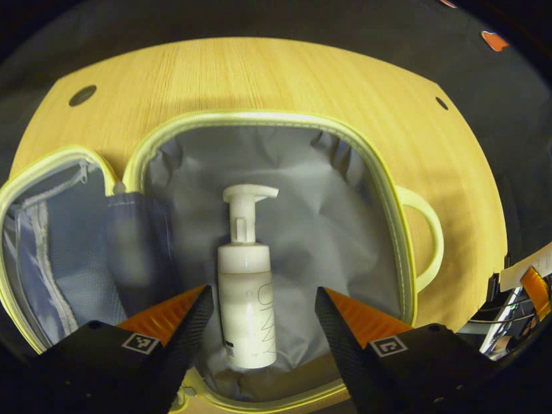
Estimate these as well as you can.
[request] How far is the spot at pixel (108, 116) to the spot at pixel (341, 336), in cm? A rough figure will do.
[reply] 39cm
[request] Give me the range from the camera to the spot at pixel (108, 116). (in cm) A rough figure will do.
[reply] 22cm
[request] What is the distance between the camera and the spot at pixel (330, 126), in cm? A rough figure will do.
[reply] 21cm
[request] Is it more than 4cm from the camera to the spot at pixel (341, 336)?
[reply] yes
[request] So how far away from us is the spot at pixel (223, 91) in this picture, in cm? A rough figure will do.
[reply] 27cm
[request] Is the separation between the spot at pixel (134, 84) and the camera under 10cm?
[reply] no
